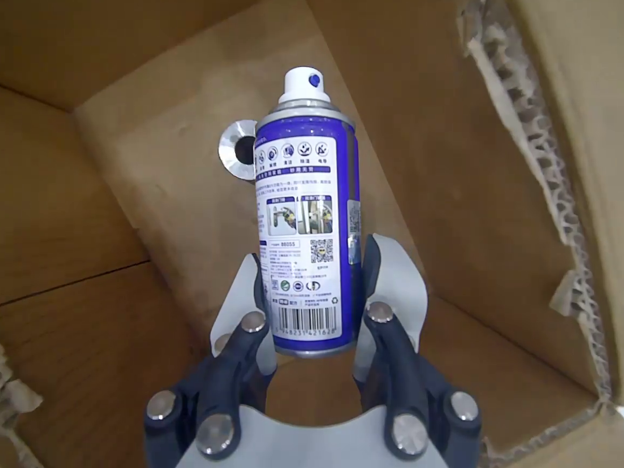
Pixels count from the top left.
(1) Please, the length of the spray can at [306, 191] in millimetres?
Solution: 115 mm
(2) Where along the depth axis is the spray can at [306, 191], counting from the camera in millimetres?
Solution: 95 mm
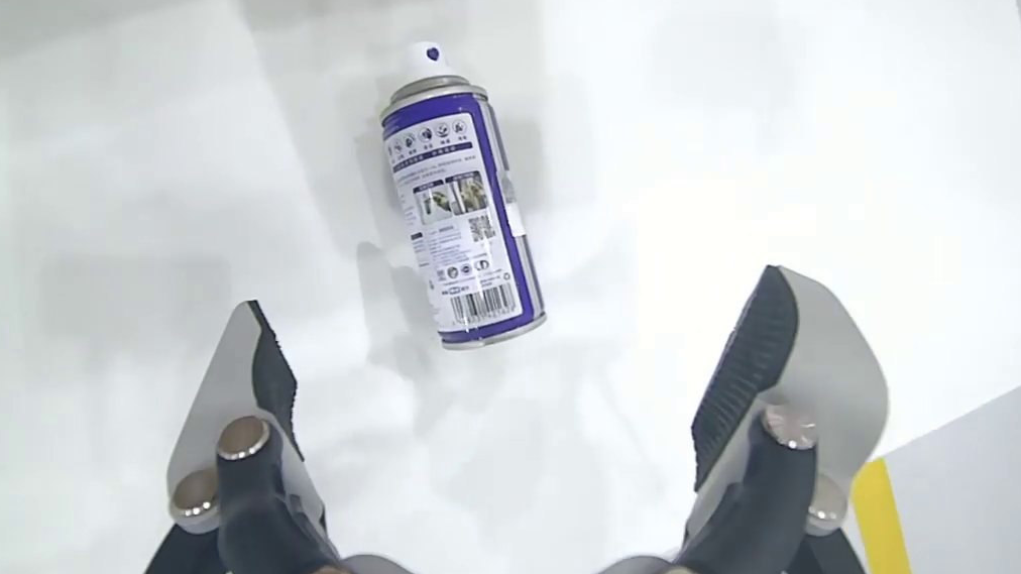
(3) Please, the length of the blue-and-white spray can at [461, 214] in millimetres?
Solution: 98 mm
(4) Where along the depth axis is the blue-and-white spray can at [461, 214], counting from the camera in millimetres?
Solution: 171 mm
